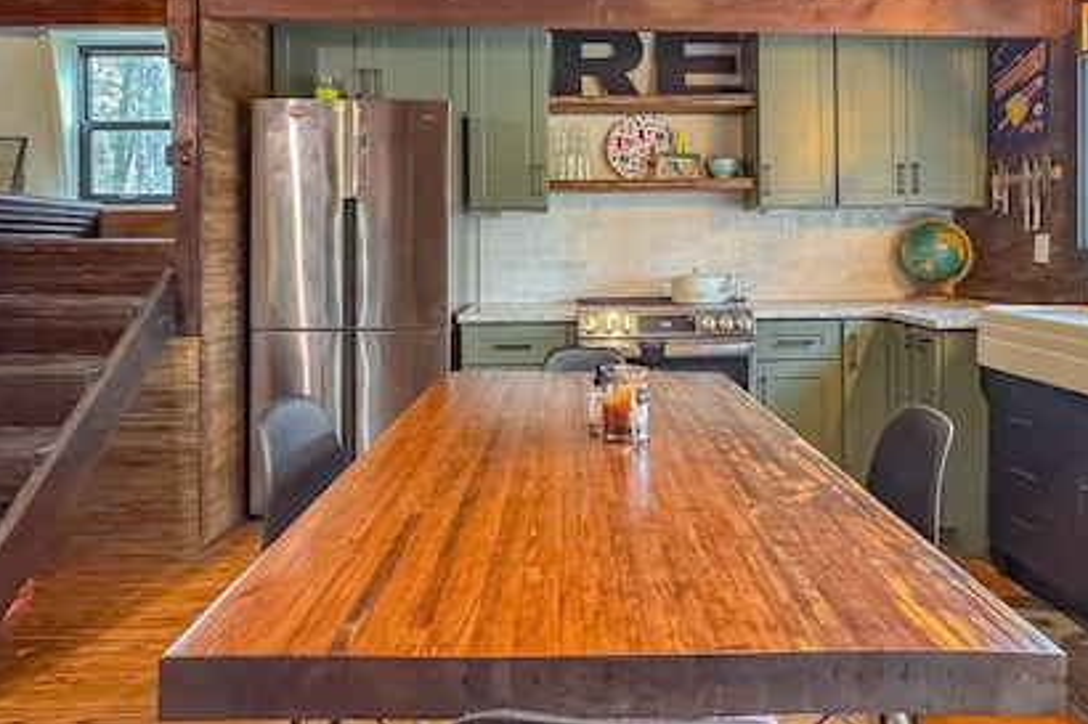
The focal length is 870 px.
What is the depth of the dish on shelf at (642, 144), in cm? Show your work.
Edges: (602, 147), (672, 147)
True size ≈ 34.4 cm
Size in the image = 672 − 602 = 70 px
Depth = focal length × true size / size in the image = 870 × 34.4 / 70 = 427.5 cm
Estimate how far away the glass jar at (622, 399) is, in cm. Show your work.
Edges: (624, 363), (624, 444)
True size ≈ 16.2 cm
Size in the image = 444 − 363 = 81 px
Depth = focal length × true size / size in the image = 870 × 16.2 / 81 = 174.0 cm
